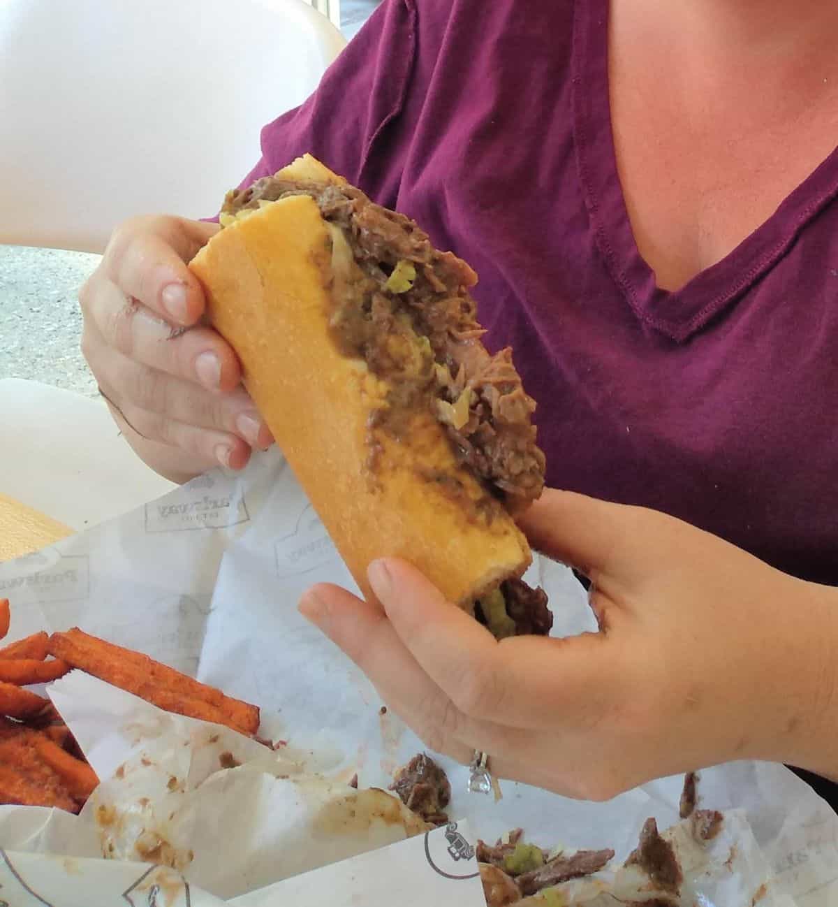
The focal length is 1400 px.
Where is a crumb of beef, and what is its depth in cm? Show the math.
Location: (424, 788)
Opposite edges: (408, 762), (443, 824)
Apparent size = sqrt((443 - 408)^2 + (824 - 762)^2) = 71 px
True size ≈ 2.2 cm
Depth = focal length * true size / apparent size = 1400 * 2.2 / 71 = 43.4 cm
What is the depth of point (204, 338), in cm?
38.3
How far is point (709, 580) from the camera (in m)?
0.34
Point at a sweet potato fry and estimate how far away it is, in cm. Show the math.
Location: (152, 680)
Opposite edges: (51, 639), (258, 726)
Apparent size = sqrt((258 - 51)^2 + (726 - 639)^2) = 225 px
True size ≈ 6.9 cm
Depth = focal length * true size / apparent size = 1400 * 6.9 / 225 = 42.9 cm
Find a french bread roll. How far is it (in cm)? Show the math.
Location: (346, 407)
Opposite edges: (226, 218), (473, 609)
Apparent size = sqrt((473 - 226)^2 + (609 - 218)^2) = 462 px
True size ≈ 11.8 cm
Depth = focal length * true size / apparent size = 1400 * 11.8 / 462 = 35.8 cm
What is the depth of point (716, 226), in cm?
44.2
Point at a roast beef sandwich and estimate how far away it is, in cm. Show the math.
Location: (379, 387)
Opposite edges: (260, 180), (528, 630)
Apparent size = sqrt((528 - 260)^2 + (630 - 180)^2) = 524 px
True size ≈ 13.3 cm
Depth = focal length * true size / apparent size = 1400 * 13.3 / 524 = 35.5 cm
